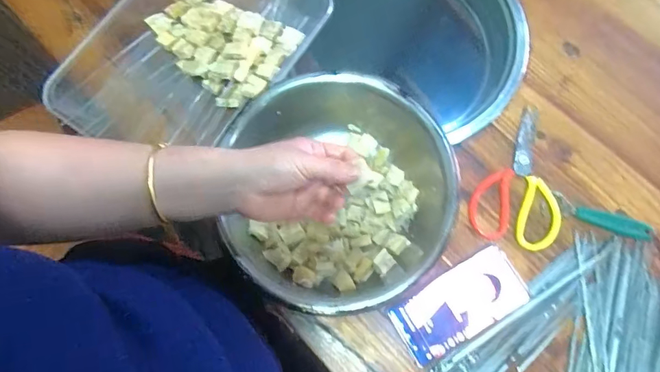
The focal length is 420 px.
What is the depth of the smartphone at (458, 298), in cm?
51.3
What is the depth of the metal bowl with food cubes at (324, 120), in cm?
50.6
